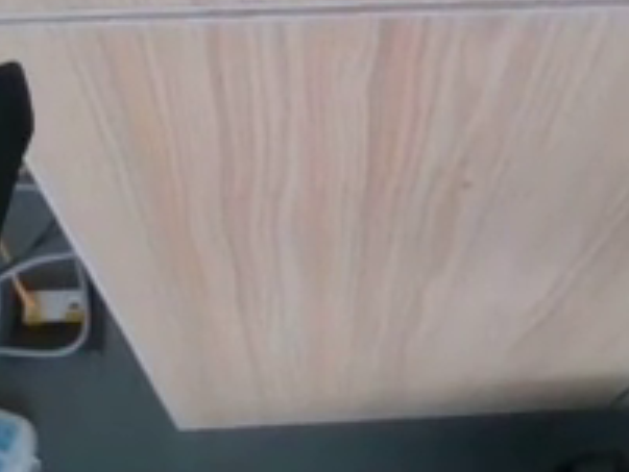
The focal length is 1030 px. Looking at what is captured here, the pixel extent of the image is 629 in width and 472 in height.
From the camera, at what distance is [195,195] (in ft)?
1.737

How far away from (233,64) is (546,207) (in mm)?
231

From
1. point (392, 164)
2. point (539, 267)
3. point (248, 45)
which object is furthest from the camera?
point (539, 267)

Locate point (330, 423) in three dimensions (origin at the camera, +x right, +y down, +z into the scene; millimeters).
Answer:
(17, 185, 1066)

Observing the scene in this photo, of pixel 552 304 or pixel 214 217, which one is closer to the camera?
pixel 214 217

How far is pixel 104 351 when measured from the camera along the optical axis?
3.554ft

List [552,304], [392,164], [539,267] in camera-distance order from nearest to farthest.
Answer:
1. [392,164]
2. [539,267]
3. [552,304]

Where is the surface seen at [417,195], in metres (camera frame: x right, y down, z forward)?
(0.055, -0.022, 0.547)

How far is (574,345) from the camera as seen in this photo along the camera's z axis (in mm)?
833

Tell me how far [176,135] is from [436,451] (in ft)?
2.206

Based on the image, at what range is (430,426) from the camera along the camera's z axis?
1.067 meters

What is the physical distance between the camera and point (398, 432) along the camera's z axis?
41.91 inches

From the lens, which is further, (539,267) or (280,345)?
(280,345)

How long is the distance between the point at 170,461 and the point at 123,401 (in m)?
0.075

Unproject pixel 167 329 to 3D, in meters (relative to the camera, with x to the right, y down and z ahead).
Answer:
(-0.099, 0.062, 0.725)

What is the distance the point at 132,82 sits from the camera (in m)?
0.423

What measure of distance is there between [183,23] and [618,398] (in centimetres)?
77.8

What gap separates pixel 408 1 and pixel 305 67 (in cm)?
5.8

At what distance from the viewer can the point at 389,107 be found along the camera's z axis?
457mm

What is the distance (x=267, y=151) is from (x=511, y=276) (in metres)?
0.248

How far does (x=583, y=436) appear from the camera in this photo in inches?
41.96

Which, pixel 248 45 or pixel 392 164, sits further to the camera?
pixel 392 164

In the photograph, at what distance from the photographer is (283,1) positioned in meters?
0.376
